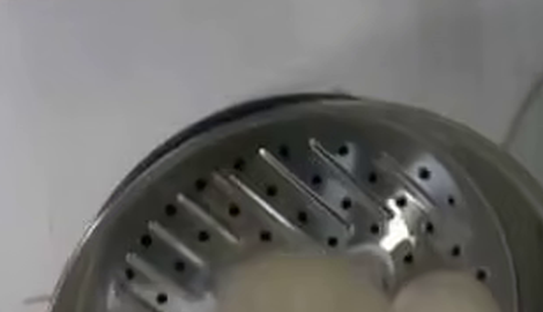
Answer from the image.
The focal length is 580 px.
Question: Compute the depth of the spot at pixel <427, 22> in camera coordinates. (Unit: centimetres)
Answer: Looks like 50 cm.

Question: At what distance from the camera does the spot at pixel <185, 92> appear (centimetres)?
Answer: Estimated at 47 cm.

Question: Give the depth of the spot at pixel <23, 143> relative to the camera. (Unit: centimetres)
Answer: Roughly 46 cm from the viewpoint.

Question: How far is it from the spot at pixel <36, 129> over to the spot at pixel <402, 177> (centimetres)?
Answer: It's about 29 cm.

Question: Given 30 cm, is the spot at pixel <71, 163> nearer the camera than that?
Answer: No

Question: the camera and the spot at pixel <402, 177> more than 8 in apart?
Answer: Yes

